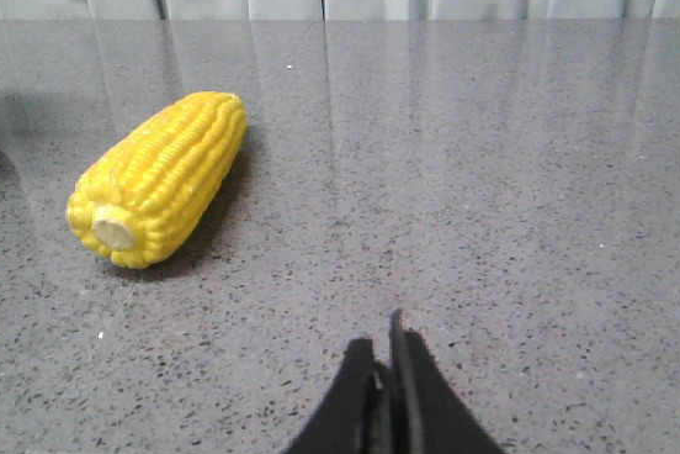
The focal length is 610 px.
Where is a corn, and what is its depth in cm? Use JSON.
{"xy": [139, 200], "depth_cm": 25.3}
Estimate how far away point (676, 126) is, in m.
0.427
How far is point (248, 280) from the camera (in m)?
0.270
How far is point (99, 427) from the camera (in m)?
0.199
